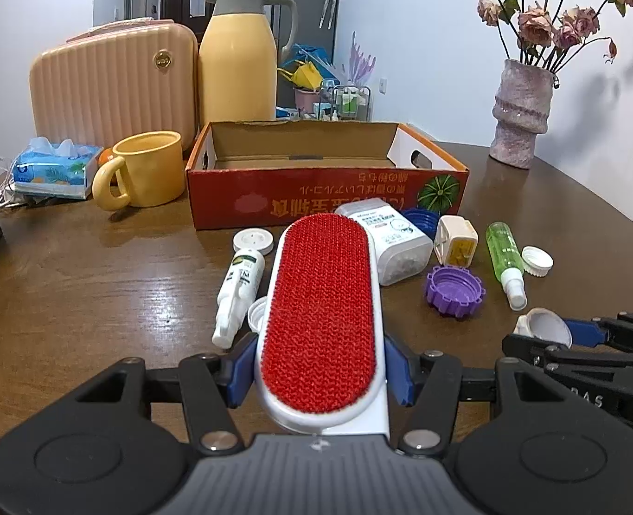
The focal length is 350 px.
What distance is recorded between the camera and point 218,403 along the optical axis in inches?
2.93

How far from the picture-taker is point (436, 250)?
0.351m

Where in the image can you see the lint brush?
(323, 307)

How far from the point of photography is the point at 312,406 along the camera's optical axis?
0.113 metres

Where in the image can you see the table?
(68,288)

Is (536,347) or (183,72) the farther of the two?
(183,72)

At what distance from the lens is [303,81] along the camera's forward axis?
2.438 m

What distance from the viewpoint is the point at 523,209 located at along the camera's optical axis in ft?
1.581

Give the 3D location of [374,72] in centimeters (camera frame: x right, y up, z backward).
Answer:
(35.6, 113.3, -189.9)

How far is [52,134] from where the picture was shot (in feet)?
1.434

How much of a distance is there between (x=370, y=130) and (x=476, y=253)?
0.986 feet

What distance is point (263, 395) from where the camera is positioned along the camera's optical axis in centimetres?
11.9

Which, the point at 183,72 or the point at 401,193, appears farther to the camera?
the point at 183,72

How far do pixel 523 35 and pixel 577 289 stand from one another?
442 mm

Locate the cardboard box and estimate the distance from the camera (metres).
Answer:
[323, 186], 0.358 metres

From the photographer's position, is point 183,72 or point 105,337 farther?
point 183,72

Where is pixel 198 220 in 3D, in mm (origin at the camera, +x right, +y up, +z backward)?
(-127, 40, -356)

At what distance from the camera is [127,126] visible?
47.9 cm

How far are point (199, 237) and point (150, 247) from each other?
0.179 ft

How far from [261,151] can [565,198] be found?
0.593m
